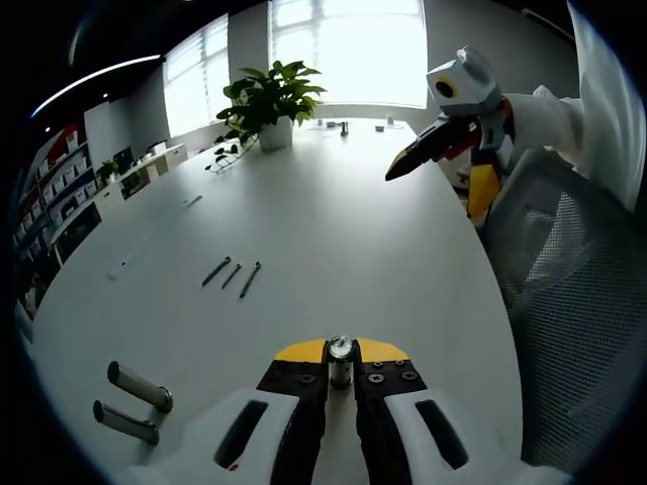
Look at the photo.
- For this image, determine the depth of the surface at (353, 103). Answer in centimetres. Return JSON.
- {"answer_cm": 192.9}
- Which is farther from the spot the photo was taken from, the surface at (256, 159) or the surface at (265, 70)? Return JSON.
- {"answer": "surface at (265, 70)"}
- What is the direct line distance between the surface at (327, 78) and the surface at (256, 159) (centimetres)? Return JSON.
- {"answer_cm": 197.5}
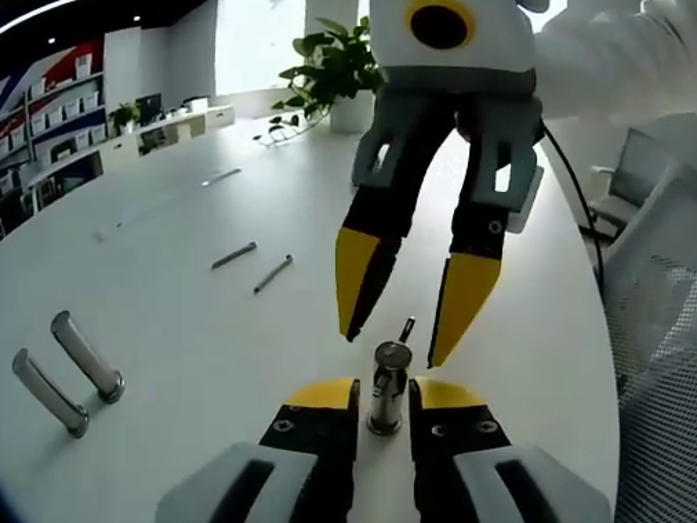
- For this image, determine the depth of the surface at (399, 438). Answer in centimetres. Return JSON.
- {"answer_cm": 13.1}
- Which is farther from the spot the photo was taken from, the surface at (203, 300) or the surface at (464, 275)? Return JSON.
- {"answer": "surface at (203, 300)"}
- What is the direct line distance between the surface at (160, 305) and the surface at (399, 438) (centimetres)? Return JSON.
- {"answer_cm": 21.0}
